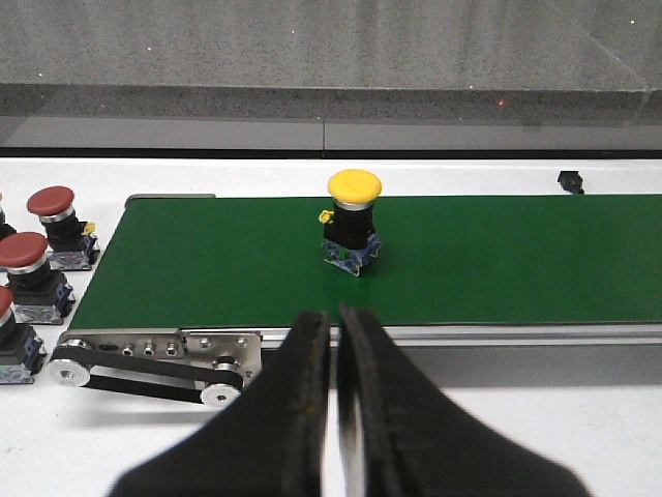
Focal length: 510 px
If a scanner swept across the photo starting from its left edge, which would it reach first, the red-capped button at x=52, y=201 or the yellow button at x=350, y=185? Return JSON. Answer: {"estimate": "the red-capped button"}
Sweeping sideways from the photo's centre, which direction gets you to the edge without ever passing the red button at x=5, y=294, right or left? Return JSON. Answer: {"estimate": "right"}
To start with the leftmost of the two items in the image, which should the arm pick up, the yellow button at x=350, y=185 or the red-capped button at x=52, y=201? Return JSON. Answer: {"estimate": "the red-capped button"}
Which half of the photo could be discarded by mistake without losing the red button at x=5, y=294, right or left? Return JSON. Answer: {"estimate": "right"}
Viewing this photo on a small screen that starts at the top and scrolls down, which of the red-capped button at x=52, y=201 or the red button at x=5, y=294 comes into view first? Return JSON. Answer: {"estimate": "the red-capped button"}
